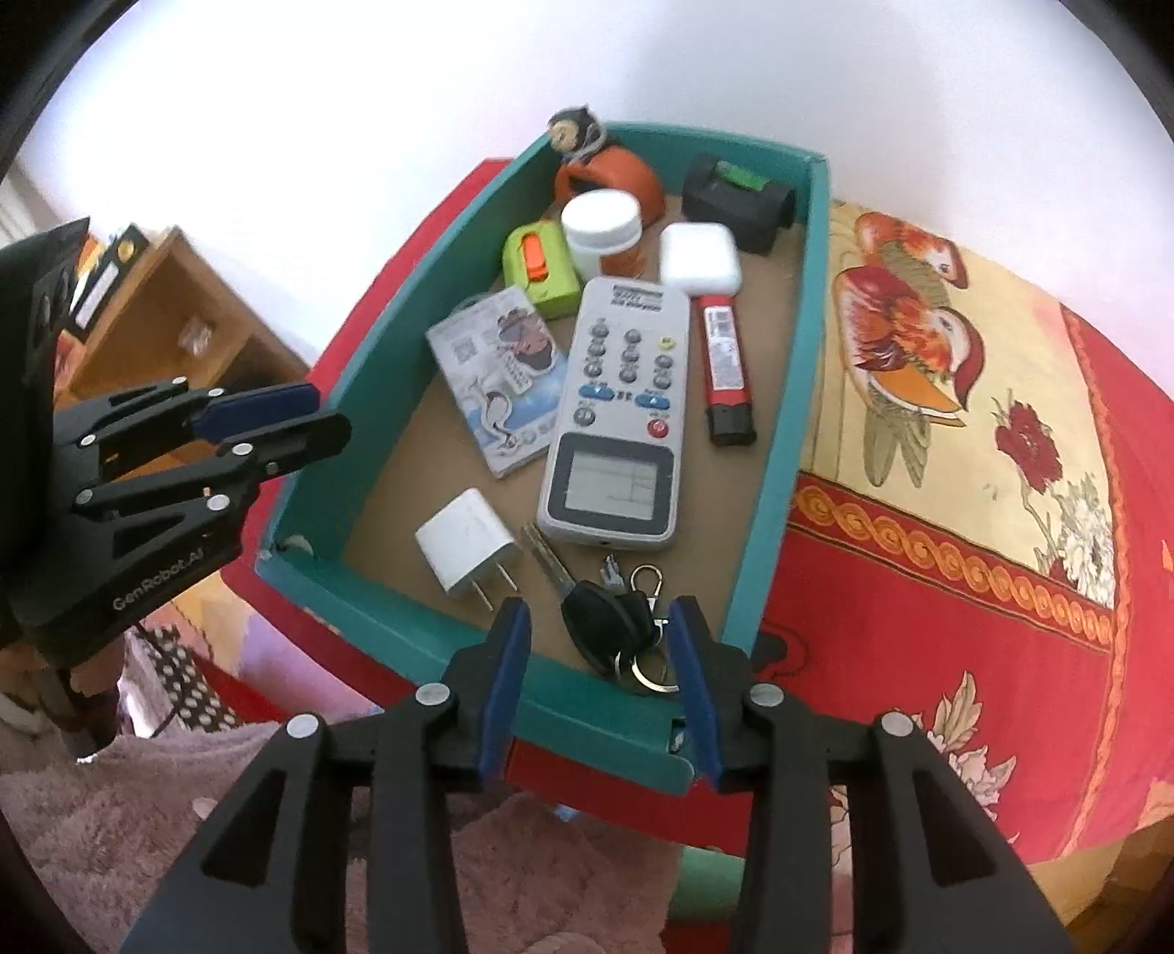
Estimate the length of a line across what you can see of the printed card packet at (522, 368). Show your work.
Actual size: about 5.4 cm
Edges: (456, 403), (559, 349)
Size in the image = sqrt((559 - 456)^2 + (403 - 349)^2) = 116 px
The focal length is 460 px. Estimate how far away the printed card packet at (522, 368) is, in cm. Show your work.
Distance from the camera = focal length * actual size / size in the image = 460 * 5.4 / 116 = 21.4 cm
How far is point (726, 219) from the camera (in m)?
0.210
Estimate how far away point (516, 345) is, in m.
0.205
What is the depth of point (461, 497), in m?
0.177
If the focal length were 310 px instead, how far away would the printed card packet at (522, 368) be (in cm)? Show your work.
Distance from the camera = focal length * actual size / size in the image = 310 * 5.4 / 116 = 14.4 cm
